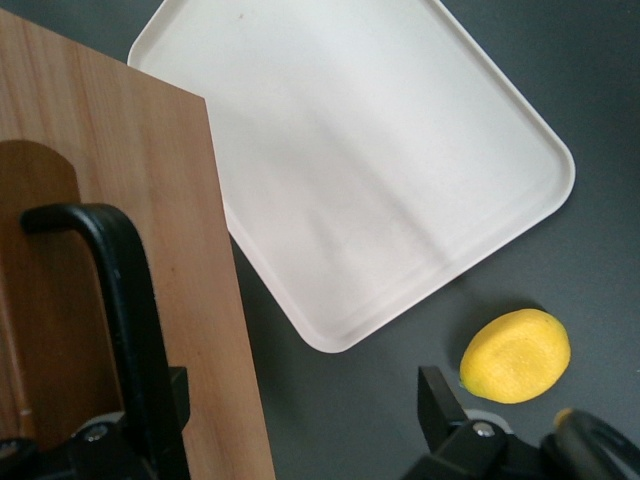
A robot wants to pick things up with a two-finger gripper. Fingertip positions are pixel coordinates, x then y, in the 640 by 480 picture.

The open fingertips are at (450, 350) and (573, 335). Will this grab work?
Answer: Yes

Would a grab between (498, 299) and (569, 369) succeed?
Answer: Yes

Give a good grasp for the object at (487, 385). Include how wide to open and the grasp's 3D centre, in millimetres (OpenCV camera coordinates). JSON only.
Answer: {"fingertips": [[473, 307], [559, 387]], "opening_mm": 86, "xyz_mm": [149, 84, 300]}

